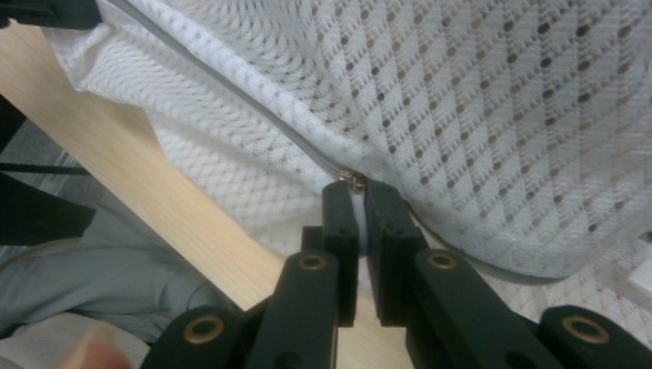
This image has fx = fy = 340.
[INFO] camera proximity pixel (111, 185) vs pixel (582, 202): pixel (582, 202)
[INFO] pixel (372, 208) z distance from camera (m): 0.087
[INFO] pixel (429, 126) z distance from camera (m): 0.093
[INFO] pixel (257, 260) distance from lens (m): 0.189
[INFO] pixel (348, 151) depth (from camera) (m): 0.101
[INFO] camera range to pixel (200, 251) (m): 0.202
